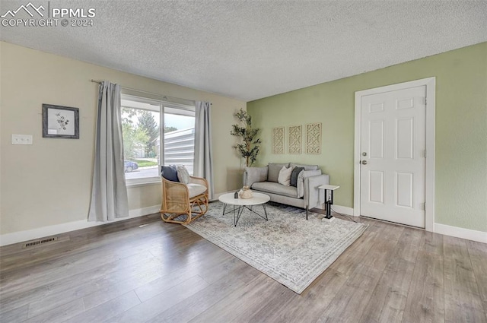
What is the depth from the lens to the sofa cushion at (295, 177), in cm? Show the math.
Opposite edges: (299, 166), (290, 186)
True size across the line of sight ~ 40.4 cm
Size in pixels = sqrt((299 - 290)**2 + (186 - 166)**2) = 22 px
Focal length ~ 200 px
Distance from the camera = focal length * true size / size in pixels = 200 * 40.4 / 22 = 367.3 cm
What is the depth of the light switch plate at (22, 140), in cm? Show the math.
Opposite edges: (11, 139), (32, 139)
True size across the line of sight ~ 26.9 cm
Size in pixels = 32 - 11 = 21 px
Distance from the camera = focal length * true size / size in pixels = 200 * 26.9 / 21 = 256.2 cm
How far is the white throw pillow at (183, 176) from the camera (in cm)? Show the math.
Opposite edges: (182, 165), (184, 184)
True size across the line of sight ~ 32.4 cm
Size in pixels = sqrt((184 - 182)**2 + (184 - 165)**2) = 19 px
Distance from the camera = focal length * true size / size in pixels = 200 * 32.4 / 19 = 341.1 cm
